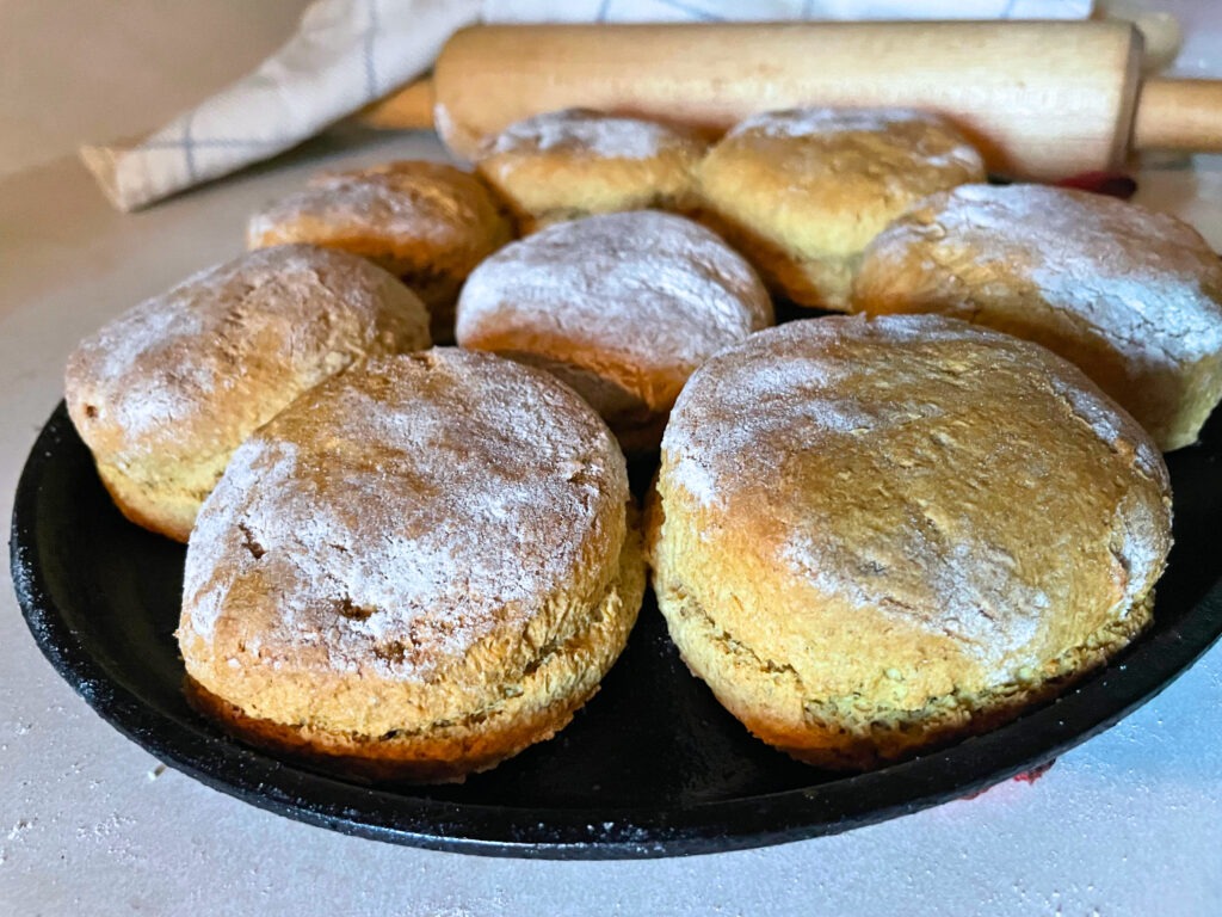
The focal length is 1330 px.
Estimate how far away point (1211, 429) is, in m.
0.250
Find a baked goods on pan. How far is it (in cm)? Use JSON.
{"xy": [901, 531], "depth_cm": 18.6}
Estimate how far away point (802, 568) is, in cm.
18.5
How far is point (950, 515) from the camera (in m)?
0.188
